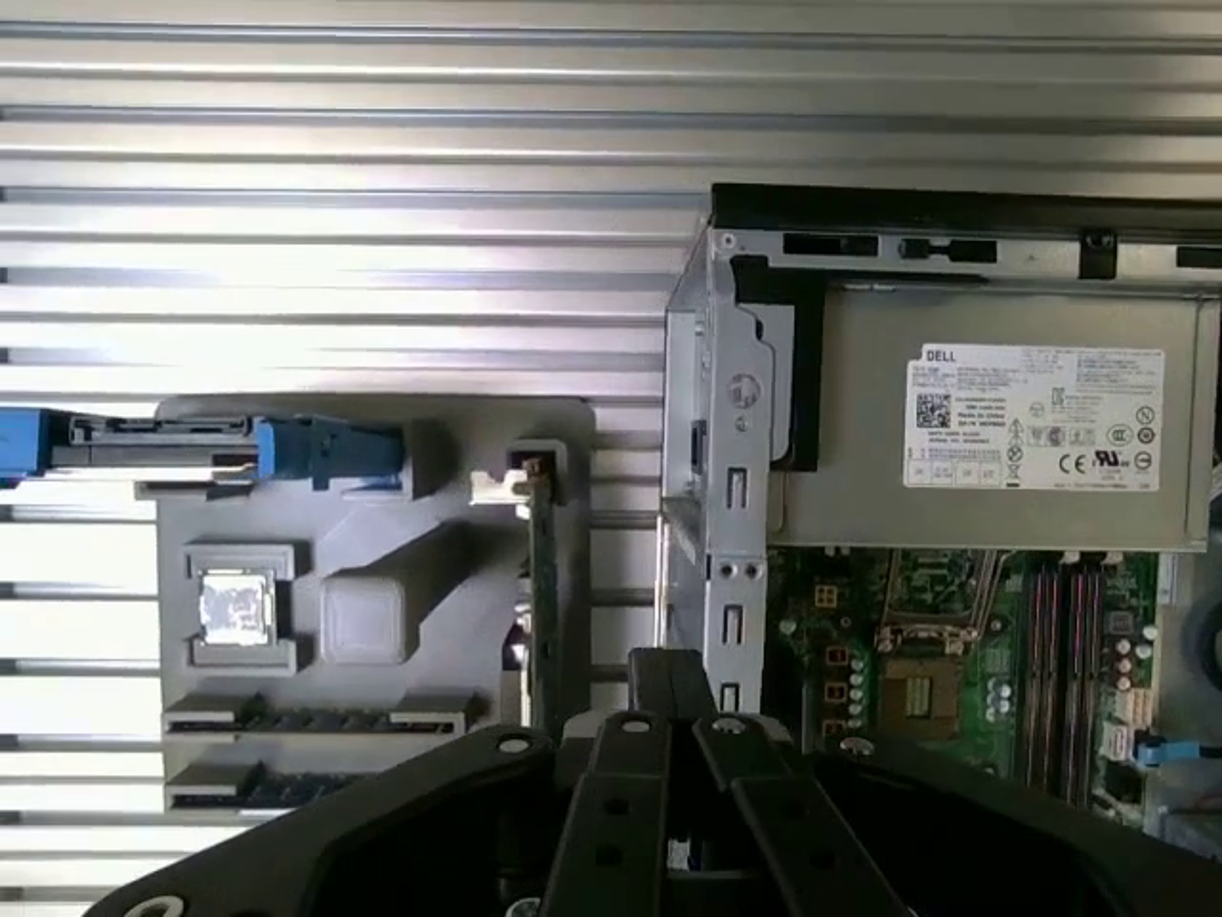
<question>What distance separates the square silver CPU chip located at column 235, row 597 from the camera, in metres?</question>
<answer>The square silver CPU chip located at column 235, row 597 is at a depth of 0.362 metres.</answer>
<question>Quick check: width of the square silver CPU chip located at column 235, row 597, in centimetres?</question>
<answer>Measured across, the square silver CPU chip located at column 235, row 597 comes to 3.6 centimetres.</answer>
